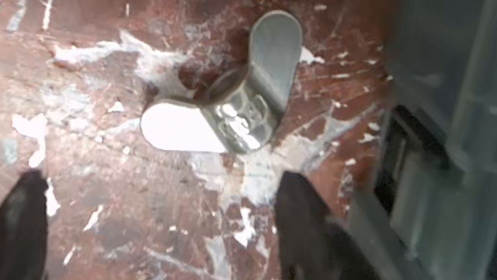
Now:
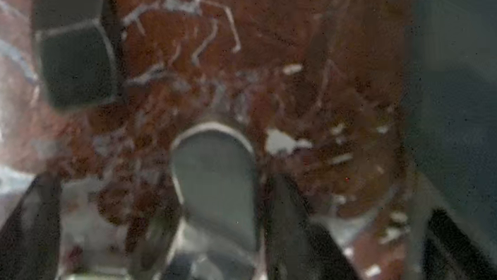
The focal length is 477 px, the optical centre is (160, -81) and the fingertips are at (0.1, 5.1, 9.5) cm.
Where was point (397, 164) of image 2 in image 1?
[378, 88]
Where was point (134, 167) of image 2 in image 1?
[207, 51]
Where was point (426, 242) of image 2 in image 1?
[390, 129]
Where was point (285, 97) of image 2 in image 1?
[312, 25]
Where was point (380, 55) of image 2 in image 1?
[378, 11]
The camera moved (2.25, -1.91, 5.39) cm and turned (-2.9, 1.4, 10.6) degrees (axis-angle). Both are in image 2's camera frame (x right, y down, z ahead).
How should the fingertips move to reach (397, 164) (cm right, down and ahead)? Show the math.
In image 1: (378, 88)
Lens distortion: small
With the camera's turn undone = (378, 88) rotated by (2.9, -1.4, -10.6) degrees = (386, 19)
Parallax in y = 19 - 164 = -145 px
Pixels from centre = 19 - (-81) = 100 px
Depth = (focal length * move down - pixels from centre * move ahead) / parallax = (477 * (-1.91) - 100 * 5.39) / (-145) = (-911.07 - 539) / (-145) = -1450.07 / (-145) = 10.0 cm
Right of the camera ≈ 5.0 cm
Down from the camera ≈ 4.8 cm
From the fingertips = (right, down, depth) - fingertips = (5.0, 4.8, 10.0) - (0.1, 5.1, 9.5) = (4.9, -0.3, 0.5) cm
Between the fingers? maybe
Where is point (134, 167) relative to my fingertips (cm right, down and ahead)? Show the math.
In image 1: (207, 51)
Lens distortion: small
With the camera's turn undone = (207, 51) rotated by (2.9, -1.4, -10.6) degrees = (216, 16)
Parallax in y = 16 - 167 = -151 px
Pixels from centre = 16 - (-81) = 97 px
Depth = (focal length * move down - pixels from centre * move ahead) / parallax = (477 * (-1.91) - 97 * 5.39) / (-151) = (-911.07 - 522.83) / (-151) = -1433.9 / (-151) = 9.5 cm
Right of the camera ≈ -0.5 cm
Down from the camera ≈ 4.6 cm
From the fingertips = (right, down, depth) - fingertips = (-0.5, 4.6, 9.5) - (0.1, 5.1, 9.5) = (-0.6, -0.5, 0.0) cm
Between the fingers? yes
